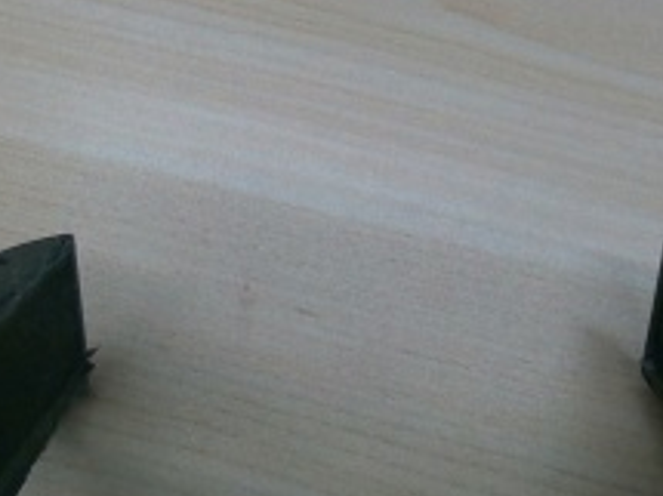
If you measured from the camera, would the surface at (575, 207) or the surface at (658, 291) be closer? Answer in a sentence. It's the surface at (658, 291).
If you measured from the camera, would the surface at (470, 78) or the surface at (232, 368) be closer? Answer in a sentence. It's the surface at (232, 368).
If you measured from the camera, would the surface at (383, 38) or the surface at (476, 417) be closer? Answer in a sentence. It's the surface at (476, 417).
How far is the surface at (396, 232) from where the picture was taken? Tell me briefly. 4.5 inches.
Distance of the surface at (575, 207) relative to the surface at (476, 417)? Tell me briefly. ~1.6 inches
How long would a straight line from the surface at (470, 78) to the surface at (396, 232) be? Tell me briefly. ~1.4 inches
